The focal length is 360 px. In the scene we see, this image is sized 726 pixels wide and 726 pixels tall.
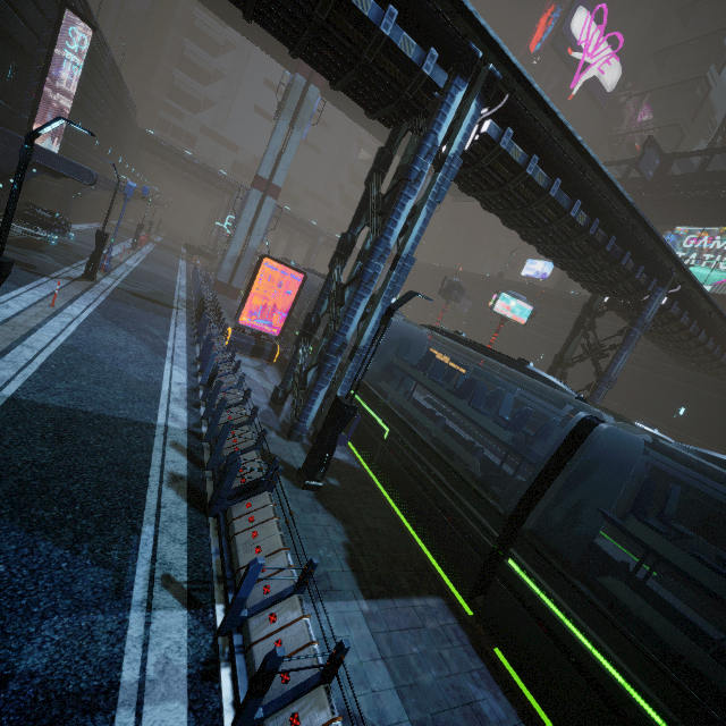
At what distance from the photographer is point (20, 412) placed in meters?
7.33

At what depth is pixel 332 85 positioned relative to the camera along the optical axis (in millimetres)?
10680

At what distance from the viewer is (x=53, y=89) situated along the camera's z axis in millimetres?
19078

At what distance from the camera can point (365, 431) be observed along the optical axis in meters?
12.6

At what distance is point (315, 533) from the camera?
309 inches

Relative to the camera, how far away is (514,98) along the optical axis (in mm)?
10695

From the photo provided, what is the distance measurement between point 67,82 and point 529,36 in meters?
91.3

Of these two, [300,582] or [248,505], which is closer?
[300,582]

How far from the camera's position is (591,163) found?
1195cm

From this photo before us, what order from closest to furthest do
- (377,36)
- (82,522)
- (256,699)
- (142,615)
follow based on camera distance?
(256,699)
(142,615)
(82,522)
(377,36)

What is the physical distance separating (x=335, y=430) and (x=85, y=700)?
5.91 m

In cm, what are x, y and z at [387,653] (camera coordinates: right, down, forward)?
(39, 471, 588)

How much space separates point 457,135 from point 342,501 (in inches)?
411

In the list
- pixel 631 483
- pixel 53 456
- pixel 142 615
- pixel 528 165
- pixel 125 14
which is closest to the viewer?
pixel 142 615

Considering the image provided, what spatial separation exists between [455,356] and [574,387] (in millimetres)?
14906

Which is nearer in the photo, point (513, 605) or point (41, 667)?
point (41, 667)

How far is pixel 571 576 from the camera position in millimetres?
6258

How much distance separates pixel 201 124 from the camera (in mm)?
79750

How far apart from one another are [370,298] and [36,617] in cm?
1000

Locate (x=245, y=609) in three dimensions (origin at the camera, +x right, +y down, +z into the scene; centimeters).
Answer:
(-164, 345, 508)

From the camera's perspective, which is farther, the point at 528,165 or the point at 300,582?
the point at 528,165

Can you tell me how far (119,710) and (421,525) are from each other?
702cm

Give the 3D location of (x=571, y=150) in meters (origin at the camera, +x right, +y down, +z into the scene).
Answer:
(6.76, -6.91, 11.79)
